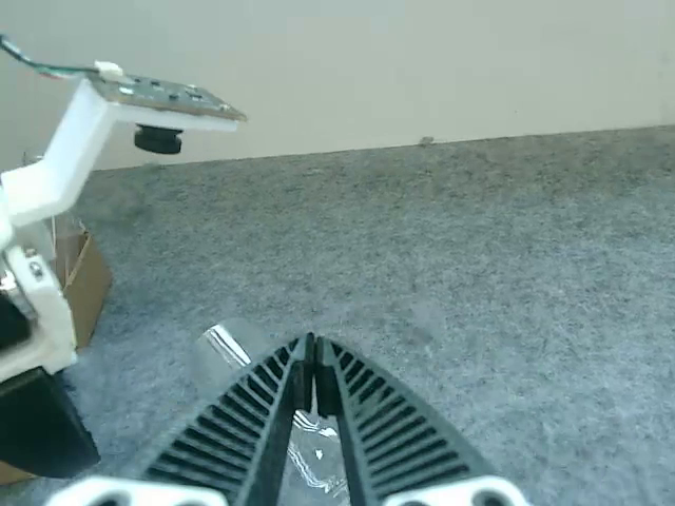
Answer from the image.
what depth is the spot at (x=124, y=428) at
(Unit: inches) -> 9.2in
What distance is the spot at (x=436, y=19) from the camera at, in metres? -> 0.368m
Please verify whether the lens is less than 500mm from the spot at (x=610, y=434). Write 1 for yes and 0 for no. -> 1
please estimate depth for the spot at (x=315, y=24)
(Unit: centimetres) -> 37.6cm
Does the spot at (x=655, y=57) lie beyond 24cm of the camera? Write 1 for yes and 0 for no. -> 1
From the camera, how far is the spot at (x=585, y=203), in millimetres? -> 332mm
